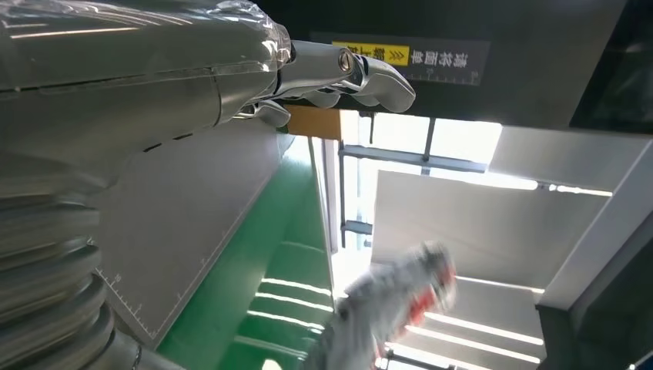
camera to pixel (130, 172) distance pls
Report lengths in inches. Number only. 10.9
